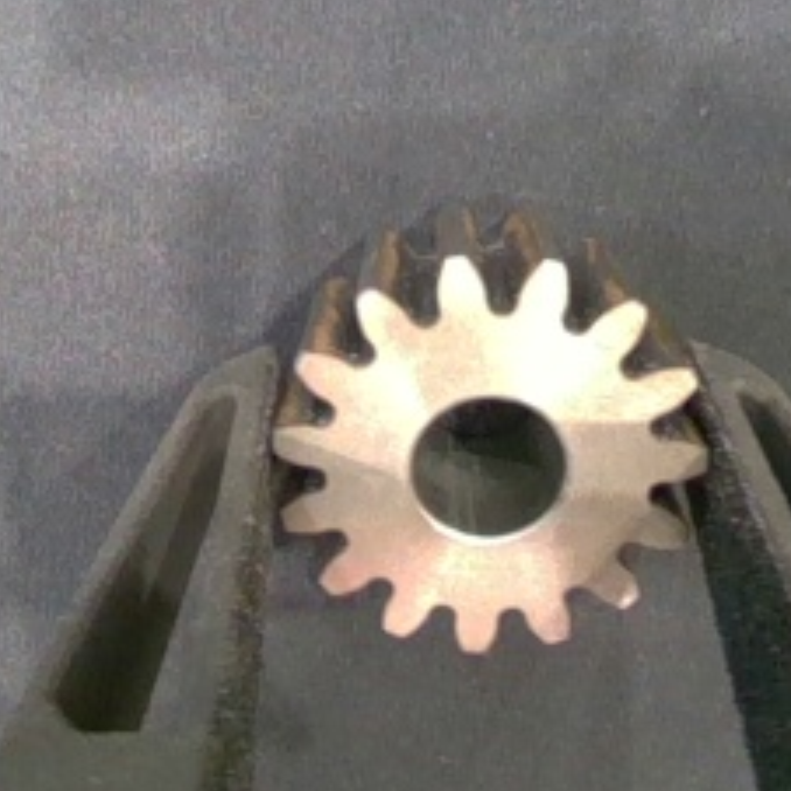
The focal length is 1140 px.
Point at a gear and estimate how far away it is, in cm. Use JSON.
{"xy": [460, 467], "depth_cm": 12.2}
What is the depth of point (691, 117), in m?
0.119
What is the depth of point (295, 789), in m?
0.159
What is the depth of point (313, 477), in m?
0.115
